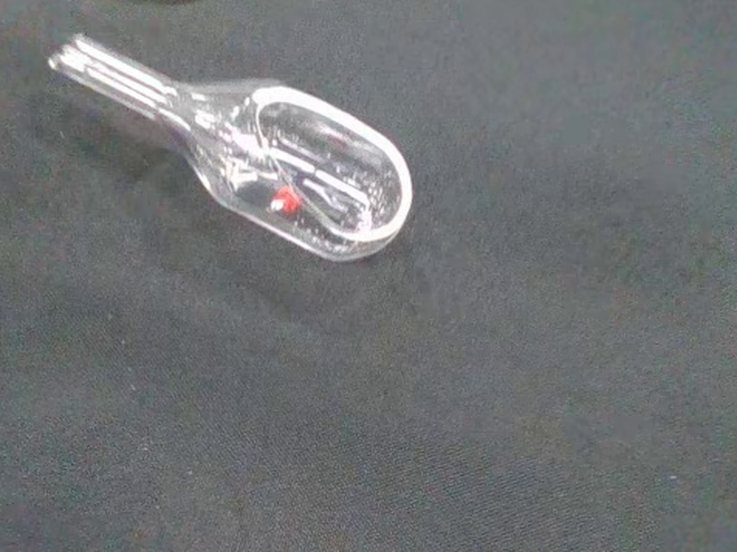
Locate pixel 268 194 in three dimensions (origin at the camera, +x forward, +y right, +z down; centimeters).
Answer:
(25.8, -2.7, -2.2)

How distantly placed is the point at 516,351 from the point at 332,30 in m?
0.120

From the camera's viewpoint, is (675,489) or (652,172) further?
(652,172)

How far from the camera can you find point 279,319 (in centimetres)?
24.4

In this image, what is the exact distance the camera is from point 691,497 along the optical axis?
0.238 m

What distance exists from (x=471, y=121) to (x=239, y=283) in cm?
9.2

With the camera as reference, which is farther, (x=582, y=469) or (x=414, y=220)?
(x=414, y=220)

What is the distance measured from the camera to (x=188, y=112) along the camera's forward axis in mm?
260

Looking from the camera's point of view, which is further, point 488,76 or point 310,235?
point 488,76

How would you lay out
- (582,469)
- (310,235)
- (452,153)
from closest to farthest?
(582,469) < (310,235) < (452,153)

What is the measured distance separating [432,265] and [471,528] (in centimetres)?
7.3

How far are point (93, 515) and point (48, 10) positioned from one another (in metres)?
0.155

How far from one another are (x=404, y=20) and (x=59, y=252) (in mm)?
134

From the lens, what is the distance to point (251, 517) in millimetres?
217

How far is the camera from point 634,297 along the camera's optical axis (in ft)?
0.873

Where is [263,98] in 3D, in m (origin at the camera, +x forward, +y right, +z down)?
(0.259, -0.028, -0.049)

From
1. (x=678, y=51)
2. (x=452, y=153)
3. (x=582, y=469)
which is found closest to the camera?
(x=582, y=469)

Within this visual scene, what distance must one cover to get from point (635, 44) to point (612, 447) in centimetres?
14.7

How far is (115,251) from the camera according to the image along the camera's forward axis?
0.246 meters

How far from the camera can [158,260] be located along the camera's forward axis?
9.71 inches

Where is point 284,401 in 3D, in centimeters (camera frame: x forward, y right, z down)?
(23.3, -2.1, 3.1)

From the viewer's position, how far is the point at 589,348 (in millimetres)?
255

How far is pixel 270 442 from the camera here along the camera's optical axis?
0.226 metres
